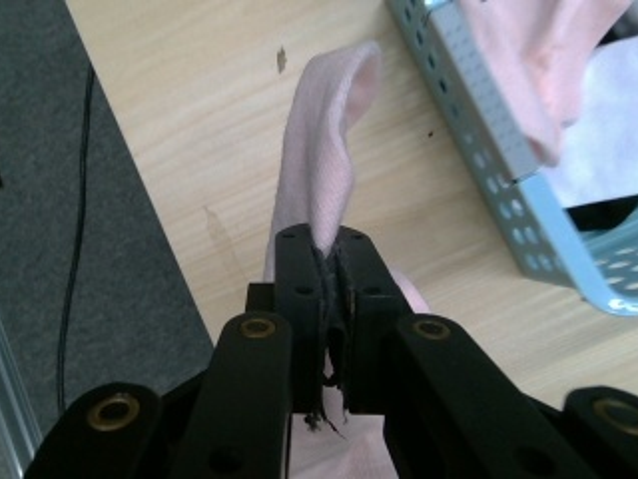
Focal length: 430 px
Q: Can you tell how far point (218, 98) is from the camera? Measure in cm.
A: Looks like 27 cm.
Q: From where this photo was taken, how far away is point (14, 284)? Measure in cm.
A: It's roughly 90 cm from the lens.
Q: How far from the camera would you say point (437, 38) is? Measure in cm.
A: It's 19 cm away.
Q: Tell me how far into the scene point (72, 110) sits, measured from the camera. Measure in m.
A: Point (72, 110) sits about 0.91 m away.
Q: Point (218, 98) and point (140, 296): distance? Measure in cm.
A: approx 73 cm
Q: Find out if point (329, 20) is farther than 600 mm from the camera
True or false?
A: False
